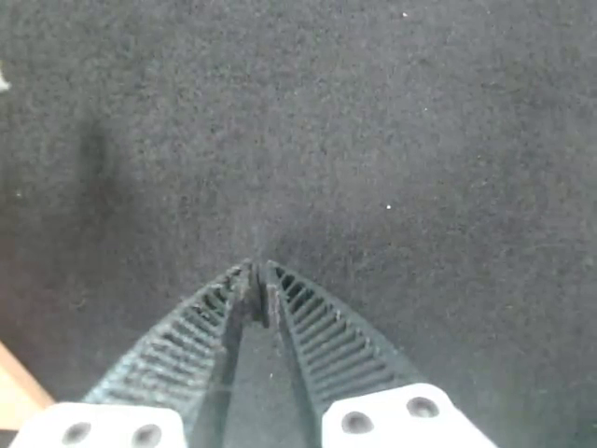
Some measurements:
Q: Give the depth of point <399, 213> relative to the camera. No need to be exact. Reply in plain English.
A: Measured from the camera, point <399, 213> is 14 cm away.
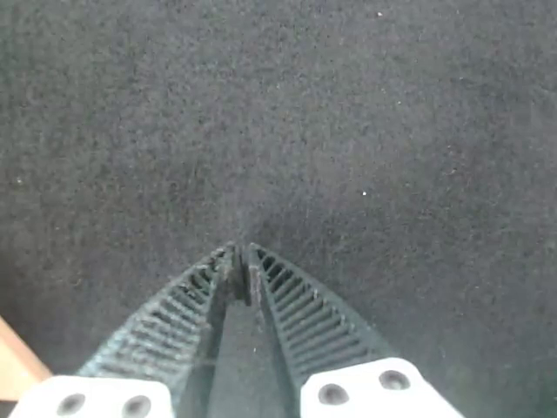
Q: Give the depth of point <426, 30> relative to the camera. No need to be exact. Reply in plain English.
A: Measured from the camera, point <426, 30> is 14 cm away.
